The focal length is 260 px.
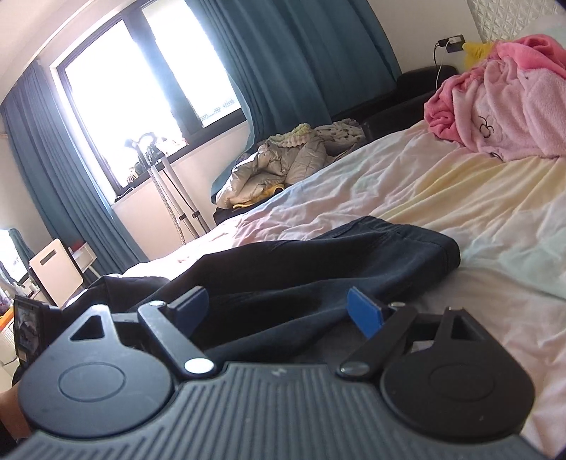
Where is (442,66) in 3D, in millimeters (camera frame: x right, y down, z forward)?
(894, -869, 1016)

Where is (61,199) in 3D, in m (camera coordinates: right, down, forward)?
(-1.747, -0.227, 1.598)

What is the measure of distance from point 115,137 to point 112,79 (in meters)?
0.495

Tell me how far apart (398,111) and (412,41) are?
2.608 ft

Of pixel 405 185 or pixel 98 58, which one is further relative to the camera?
pixel 98 58

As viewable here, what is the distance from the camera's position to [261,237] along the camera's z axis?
56.0 centimetres

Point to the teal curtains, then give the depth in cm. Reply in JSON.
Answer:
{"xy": [290, 53], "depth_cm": 144.5}

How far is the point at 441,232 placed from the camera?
32.1 cm

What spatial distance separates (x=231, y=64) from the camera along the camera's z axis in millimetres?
1423

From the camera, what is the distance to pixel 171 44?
1.503m

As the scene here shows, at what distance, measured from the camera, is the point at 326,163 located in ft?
4.041

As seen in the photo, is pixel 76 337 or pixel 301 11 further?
pixel 301 11

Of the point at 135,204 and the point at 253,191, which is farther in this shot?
the point at 135,204

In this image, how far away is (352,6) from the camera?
4.375 feet

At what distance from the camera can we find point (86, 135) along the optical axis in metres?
1.649

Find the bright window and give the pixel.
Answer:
(142, 88)

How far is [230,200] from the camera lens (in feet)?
4.373

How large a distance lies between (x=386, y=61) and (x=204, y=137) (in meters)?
1.448

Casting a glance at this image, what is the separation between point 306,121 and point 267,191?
659 mm
